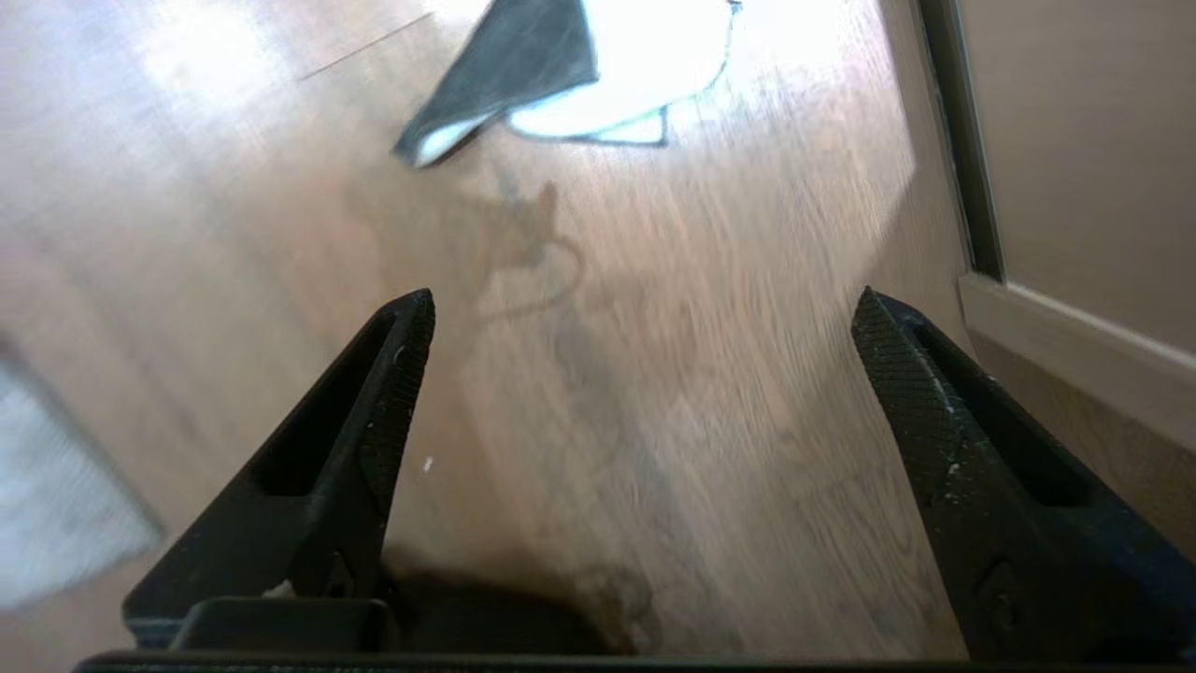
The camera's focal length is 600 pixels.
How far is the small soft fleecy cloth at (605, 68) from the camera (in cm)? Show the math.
Real size ~ 24.7 cm
Opposite edges: (440, 85), (725, 57)
Size in pixels = sqrt((725 - 440)**2 + (85 - 57)**2) = 286 px
Distance from the camera = focal length * real size / size in pixels = 600 * 24.7 / 286 = 51.8 cm
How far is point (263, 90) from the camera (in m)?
0.510
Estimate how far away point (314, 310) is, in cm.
57.8
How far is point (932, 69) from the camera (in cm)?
52.3
